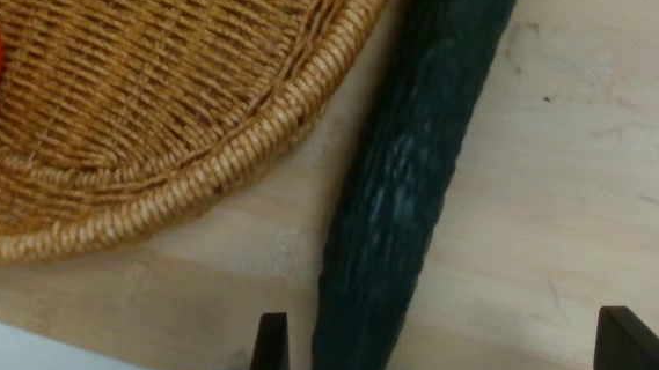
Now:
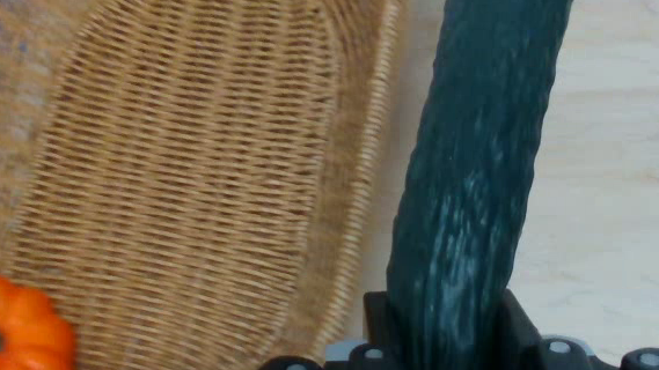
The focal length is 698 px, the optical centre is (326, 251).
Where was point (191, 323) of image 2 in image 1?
[149, 69]
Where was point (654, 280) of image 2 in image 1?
out of view
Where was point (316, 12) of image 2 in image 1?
out of view
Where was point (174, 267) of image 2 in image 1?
[142, 1]
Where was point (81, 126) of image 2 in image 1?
out of view
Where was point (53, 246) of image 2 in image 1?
out of view
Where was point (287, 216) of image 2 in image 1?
out of view
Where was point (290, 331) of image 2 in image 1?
[267, 100]
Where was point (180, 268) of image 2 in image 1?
[149, 3]
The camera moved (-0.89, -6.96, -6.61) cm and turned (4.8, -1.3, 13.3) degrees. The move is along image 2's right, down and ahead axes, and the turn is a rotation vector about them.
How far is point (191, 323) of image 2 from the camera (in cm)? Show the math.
Same point in image 1: (149, 69)
Lens distortion: small
Corrected for the turn = (149, 69) rotated by (-4.8, 1.3, -13.3) degrees = (139, 173)
Disparity in y = 173 − 323 = -150 px
Pixels from centre = 173 − 251 = -78 px
Depth = (focal length × move down − pixels from centre × move ahead) ÷ disparity = (698 × (-6.96) − (-78) × (-6.61)) ÷ (-150) = (-4858.08 − 515.58) ÷ (-150) = -5373.66 ÷ (-150) = 35.8 cm
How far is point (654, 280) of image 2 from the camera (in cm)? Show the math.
Same point in image 1: out of view, so can't triangulate
Depth ≈ 31.8 cm
